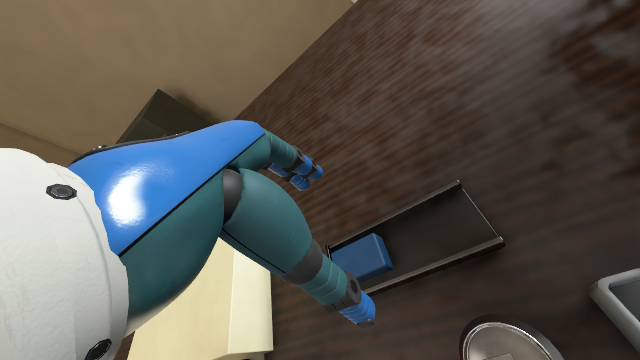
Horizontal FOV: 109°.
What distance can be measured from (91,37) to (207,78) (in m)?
0.848

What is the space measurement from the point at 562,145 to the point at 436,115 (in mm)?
165

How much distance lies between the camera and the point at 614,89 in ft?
0.867

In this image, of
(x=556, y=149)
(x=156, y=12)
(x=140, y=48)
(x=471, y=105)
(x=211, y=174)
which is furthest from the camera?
(x=140, y=48)

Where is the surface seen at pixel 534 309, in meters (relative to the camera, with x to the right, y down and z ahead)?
(0.212, 0.128, 0.229)

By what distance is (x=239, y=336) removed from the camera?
1.168 feet

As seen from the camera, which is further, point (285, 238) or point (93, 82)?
point (93, 82)

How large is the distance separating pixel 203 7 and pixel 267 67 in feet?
2.130

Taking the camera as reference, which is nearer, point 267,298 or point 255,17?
point 267,298

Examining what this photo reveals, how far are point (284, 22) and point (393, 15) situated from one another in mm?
1752

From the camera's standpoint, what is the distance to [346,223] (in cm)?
41.1

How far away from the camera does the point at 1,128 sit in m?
2.182

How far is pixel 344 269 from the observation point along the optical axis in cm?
33.4

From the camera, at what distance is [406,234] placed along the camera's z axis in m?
0.332

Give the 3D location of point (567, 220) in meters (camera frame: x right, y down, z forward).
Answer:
(0.259, 0.042, 0.241)

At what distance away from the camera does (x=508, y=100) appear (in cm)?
33.2

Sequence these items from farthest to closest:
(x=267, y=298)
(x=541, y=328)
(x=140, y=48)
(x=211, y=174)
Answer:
(x=140, y=48) → (x=267, y=298) → (x=541, y=328) → (x=211, y=174)

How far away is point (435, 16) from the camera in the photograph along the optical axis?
19.87 inches

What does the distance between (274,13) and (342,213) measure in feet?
7.048

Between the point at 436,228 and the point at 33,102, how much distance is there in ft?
11.184

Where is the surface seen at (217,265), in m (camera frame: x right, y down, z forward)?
(-0.198, 0.165, 0.445)

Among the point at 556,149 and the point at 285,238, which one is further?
the point at 556,149

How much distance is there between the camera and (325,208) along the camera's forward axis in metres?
0.458
